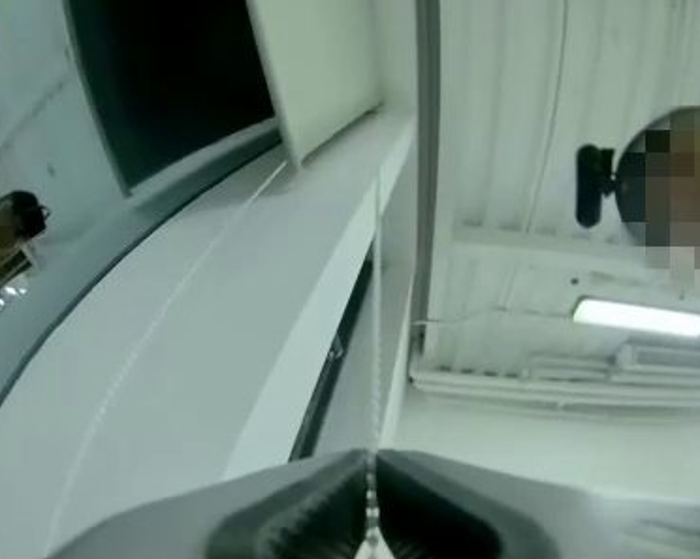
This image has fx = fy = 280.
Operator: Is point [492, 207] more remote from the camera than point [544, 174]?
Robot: Yes.
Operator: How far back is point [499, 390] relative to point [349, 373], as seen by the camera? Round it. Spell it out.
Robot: Ninety-seven centimetres.
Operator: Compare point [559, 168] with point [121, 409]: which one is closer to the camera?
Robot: Point [121, 409].
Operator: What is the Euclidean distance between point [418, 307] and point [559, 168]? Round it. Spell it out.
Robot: One hundred twenty-six centimetres.
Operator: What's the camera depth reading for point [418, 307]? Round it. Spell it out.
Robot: Two hundred two centimetres.
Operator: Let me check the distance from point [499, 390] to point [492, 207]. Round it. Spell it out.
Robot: One hundred fifty centimetres.
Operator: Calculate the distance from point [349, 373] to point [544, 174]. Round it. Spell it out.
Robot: One hundred forty-one centimetres.
